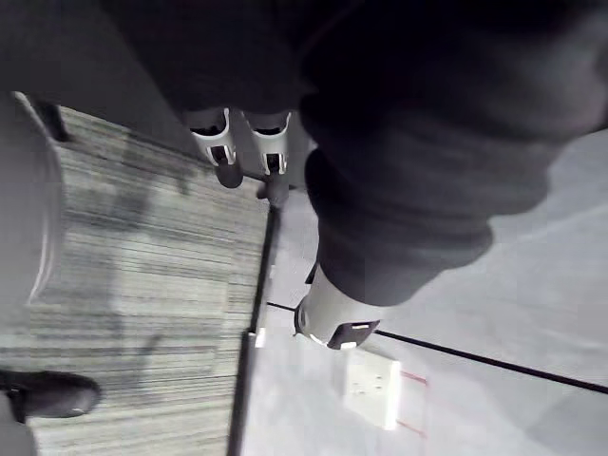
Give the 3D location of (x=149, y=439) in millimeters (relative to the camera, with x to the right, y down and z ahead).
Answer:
(-302, 378, 545)

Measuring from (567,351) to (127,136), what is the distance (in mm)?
695

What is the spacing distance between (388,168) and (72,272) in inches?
23.51

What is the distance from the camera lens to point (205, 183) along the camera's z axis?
62.1 cm

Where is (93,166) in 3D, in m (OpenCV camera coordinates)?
(-0.380, -0.126, 0.508)

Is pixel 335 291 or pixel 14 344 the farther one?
pixel 14 344

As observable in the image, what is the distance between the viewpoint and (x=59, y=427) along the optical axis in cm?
46.9

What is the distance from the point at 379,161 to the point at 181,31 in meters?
0.05

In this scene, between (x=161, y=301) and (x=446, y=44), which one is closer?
(x=446, y=44)

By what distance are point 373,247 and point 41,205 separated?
0.576 feet

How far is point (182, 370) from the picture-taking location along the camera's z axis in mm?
580

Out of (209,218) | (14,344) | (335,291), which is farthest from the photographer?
(209,218)

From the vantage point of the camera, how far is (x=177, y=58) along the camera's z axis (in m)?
0.07

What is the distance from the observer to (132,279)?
534 millimetres

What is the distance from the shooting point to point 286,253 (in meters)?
0.66

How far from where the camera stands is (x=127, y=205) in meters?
0.54

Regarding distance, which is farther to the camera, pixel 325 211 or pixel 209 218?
pixel 209 218

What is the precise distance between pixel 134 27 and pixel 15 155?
118 millimetres

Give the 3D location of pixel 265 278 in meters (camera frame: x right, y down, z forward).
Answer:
(-0.104, 0.094, 0.670)

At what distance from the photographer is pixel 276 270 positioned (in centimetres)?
66.8

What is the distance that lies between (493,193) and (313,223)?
0.54 m

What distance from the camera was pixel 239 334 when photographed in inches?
25.54

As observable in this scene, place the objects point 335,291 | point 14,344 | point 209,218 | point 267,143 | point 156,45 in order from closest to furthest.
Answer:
point 156,45, point 335,291, point 267,143, point 14,344, point 209,218
